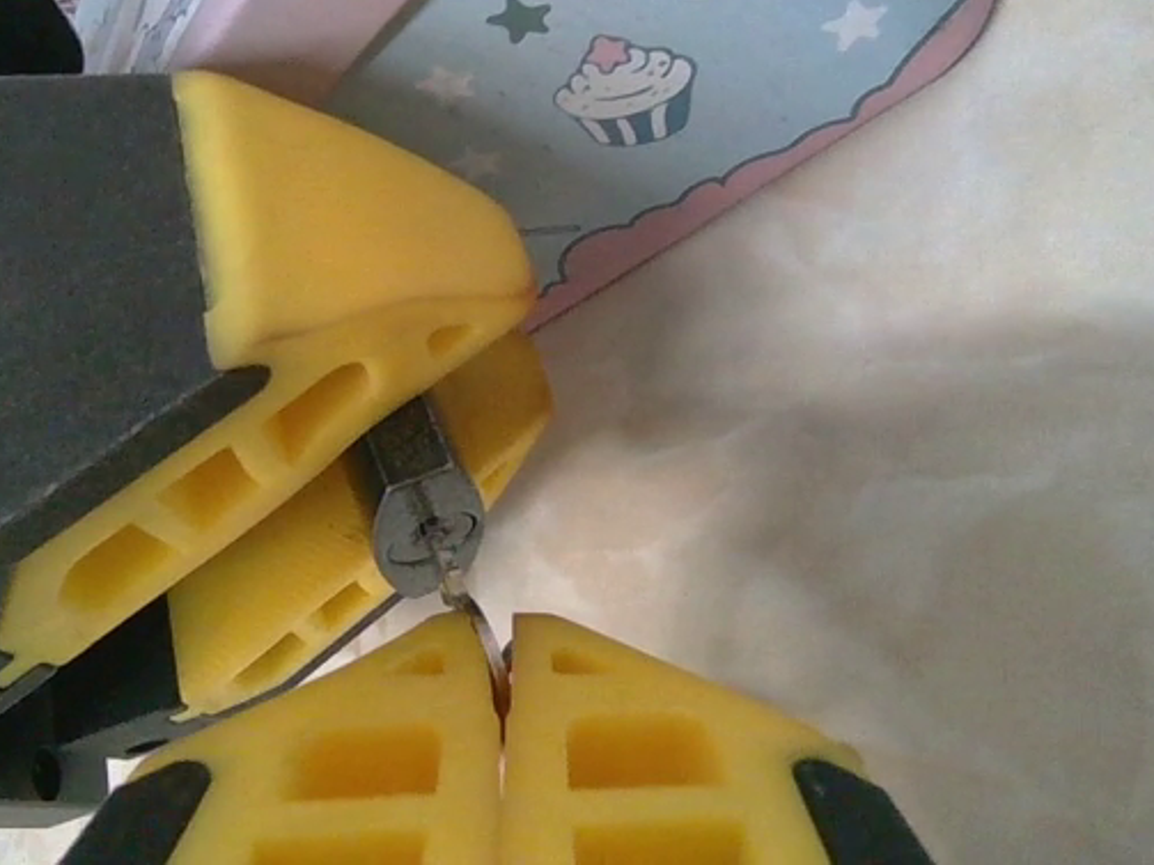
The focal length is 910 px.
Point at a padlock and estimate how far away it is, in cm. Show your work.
Location: (425, 503)
Edge pixels: (376, 511), (481, 500)
Size in the image = sqrt((481 - 376)^2 + (511 - 500)^2) = 106 px
Physical size ≈ 1.2 cm
Distance = focal length * physical size / size in the image = 910 * 1.2 / 106 = 10.3 cm
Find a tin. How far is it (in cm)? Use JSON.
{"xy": [742, 14], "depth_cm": 10.2}
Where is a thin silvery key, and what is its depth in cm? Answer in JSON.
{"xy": [485, 627], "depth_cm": 8.8}
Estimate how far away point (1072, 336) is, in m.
0.091
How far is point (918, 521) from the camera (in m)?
0.098
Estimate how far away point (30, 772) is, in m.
0.109
